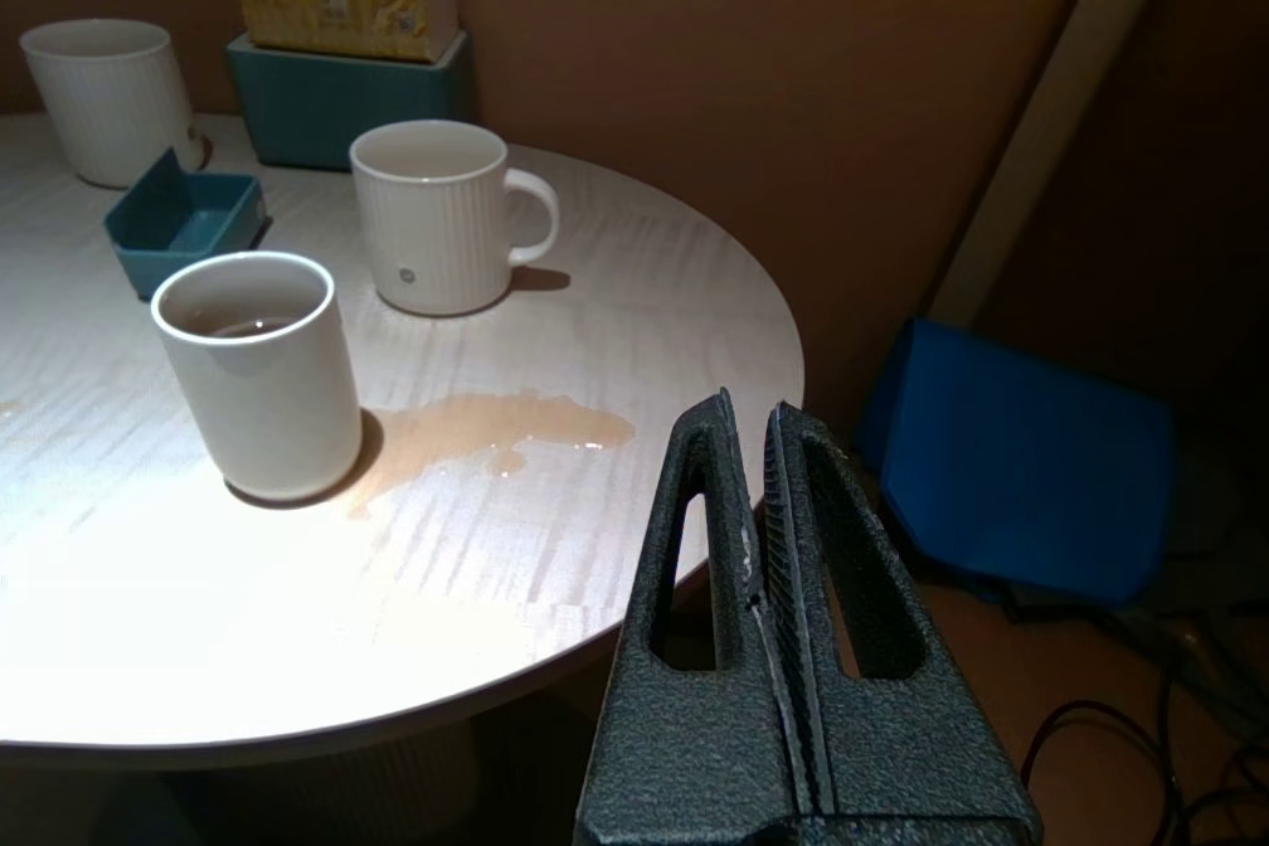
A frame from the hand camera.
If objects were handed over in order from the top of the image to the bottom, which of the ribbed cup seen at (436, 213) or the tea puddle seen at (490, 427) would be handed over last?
the tea puddle
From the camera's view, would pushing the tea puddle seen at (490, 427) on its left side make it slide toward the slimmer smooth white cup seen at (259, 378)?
no
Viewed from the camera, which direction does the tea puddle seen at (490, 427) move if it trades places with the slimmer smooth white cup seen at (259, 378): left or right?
left
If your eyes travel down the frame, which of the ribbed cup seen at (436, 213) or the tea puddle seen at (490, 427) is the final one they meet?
the tea puddle
